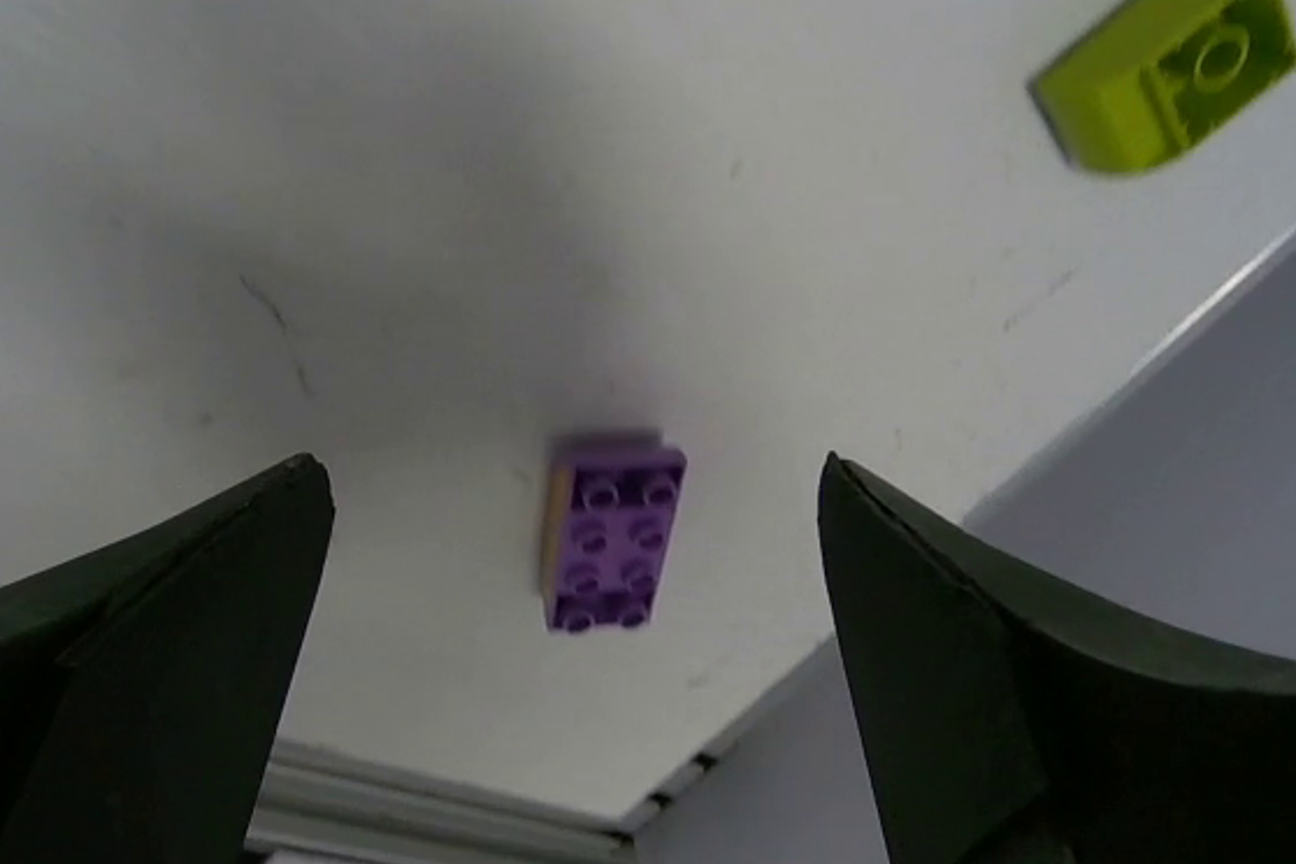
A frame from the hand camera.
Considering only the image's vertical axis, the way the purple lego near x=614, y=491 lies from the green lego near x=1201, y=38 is down.
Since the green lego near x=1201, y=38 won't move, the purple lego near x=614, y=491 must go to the right in the image to meet it.
